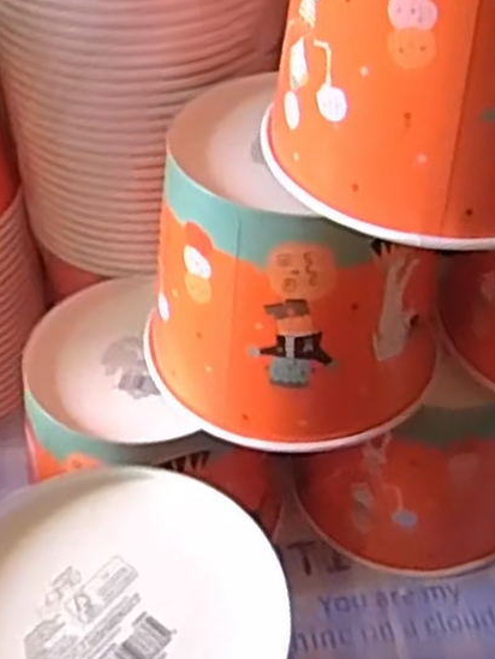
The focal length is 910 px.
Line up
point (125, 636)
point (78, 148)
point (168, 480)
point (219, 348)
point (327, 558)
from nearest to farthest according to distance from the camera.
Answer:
point (125, 636) < point (168, 480) < point (219, 348) < point (78, 148) < point (327, 558)

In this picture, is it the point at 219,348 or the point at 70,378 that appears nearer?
the point at 219,348

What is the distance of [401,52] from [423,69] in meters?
0.010

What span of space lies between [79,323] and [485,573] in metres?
0.293

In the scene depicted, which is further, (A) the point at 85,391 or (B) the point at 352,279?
(A) the point at 85,391

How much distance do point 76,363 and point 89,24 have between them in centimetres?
18.8

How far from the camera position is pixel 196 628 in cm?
34.0

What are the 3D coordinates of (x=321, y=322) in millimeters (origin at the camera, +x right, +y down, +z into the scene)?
(34, -4, 422)

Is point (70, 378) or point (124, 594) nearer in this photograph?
point (124, 594)

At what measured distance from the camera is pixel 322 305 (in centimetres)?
41.6

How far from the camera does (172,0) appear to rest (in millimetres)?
451

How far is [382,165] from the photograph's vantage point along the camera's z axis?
359mm

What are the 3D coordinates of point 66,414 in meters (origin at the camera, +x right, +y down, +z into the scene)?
(-0.095, 0.044, 0.499)

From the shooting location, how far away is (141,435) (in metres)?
0.482

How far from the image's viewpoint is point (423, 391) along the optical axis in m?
0.495

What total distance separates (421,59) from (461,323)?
0.697ft

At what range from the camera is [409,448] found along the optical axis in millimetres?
516

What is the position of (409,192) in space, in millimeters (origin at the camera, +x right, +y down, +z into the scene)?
(65, -55, 361)

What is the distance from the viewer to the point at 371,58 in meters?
0.336

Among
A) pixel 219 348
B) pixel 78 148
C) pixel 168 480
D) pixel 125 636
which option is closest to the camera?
pixel 125 636

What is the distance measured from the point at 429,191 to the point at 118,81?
201mm

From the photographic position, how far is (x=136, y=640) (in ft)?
1.112
